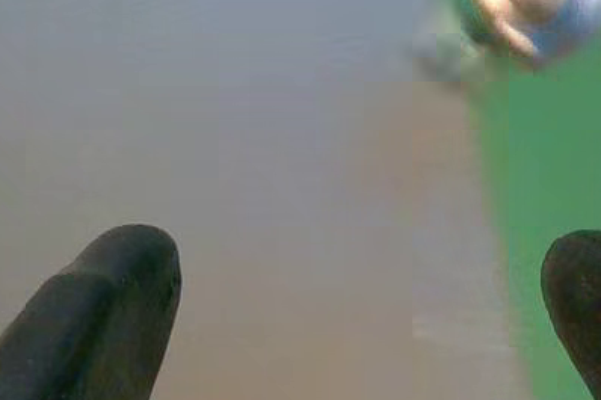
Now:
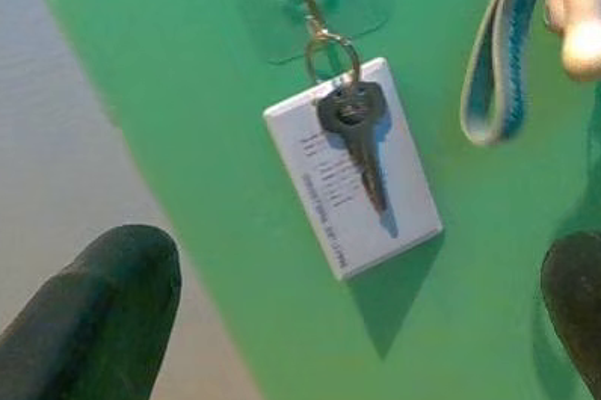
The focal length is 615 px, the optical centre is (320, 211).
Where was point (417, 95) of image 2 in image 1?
out of view
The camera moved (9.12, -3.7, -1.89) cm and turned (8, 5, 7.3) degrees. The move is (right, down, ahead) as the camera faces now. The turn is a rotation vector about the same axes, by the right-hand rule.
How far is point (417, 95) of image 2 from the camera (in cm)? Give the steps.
In image 1: out of view, so can't triangulate
Depth ≈ 21.8 cm
